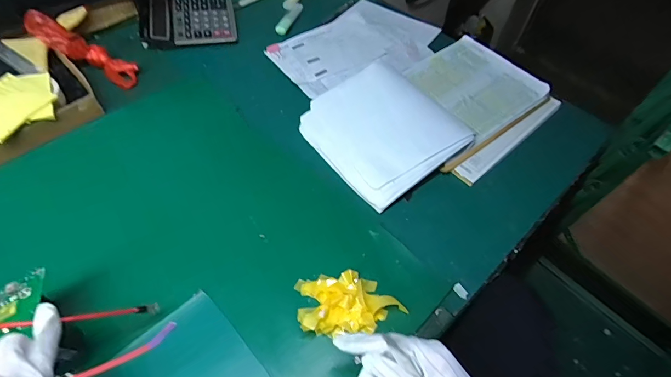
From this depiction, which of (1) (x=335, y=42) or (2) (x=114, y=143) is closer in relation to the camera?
(2) (x=114, y=143)

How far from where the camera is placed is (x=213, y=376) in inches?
17.26

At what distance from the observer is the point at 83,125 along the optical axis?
0.621 meters

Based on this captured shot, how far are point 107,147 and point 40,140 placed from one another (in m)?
0.092

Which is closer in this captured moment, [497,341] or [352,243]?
[352,243]

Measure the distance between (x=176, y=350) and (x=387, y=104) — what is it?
0.448m

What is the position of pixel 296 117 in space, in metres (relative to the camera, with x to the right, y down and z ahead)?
(-0.068, -0.125, 0.655)

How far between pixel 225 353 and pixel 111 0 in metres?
0.728

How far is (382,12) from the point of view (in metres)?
0.863

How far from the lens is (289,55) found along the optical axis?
760 millimetres

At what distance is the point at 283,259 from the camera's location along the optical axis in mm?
513

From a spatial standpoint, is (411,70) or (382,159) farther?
(411,70)

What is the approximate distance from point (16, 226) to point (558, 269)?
3.963 feet

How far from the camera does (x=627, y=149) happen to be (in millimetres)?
650

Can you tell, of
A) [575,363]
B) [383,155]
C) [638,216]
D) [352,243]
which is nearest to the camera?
[352,243]

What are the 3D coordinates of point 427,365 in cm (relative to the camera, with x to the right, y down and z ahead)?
(8.2, 15.8, 33.2)

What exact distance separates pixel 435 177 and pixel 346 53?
345mm

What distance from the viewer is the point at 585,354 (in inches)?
36.24

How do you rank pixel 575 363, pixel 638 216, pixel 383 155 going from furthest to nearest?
pixel 575 363 → pixel 638 216 → pixel 383 155

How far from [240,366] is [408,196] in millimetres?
329

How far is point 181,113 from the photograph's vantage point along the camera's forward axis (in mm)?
668

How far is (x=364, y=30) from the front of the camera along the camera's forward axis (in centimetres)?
82.1

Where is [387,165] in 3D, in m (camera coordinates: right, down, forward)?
(0.079, -0.035, 0.571)
